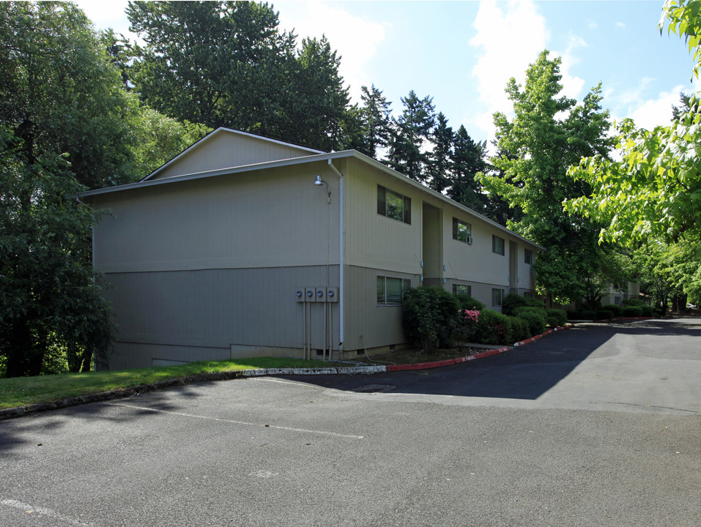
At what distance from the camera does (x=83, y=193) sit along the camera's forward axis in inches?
673

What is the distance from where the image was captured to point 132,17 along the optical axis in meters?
38.9

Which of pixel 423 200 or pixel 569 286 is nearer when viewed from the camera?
pixel 423 200

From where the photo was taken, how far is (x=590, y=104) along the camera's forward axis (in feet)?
109

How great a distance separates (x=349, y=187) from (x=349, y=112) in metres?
29.1

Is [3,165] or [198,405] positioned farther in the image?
[3,165]

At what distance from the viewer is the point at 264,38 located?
39875 mm

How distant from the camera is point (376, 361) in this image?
13.6 metres

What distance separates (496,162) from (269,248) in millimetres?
24996

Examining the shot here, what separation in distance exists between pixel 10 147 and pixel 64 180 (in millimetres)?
4993

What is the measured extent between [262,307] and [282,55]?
30.6m

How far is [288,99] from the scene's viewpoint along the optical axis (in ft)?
119

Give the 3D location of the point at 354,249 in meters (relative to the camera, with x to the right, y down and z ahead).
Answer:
(0.10, -0.37, 14.10)

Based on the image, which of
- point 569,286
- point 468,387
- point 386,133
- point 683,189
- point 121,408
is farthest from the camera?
point 386,133

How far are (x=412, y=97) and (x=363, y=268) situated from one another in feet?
135

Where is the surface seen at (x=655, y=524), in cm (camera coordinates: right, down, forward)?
(232, 199, 388)

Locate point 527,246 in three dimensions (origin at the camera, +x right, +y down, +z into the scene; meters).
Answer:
(11.36, -1.11, 32.88)

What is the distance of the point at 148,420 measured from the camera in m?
7.16

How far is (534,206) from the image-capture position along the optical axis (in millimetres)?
33719

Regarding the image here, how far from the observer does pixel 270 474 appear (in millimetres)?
4957

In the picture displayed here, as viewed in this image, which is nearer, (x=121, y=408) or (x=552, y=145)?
(x=121, y=408)

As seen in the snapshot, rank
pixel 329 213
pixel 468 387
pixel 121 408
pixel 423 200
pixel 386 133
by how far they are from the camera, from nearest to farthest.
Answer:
pixel 121 408, pixel 468 387, pixel 329 213, pixel 423 200, pixel 386 133

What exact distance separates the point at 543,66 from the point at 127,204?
91.2ft
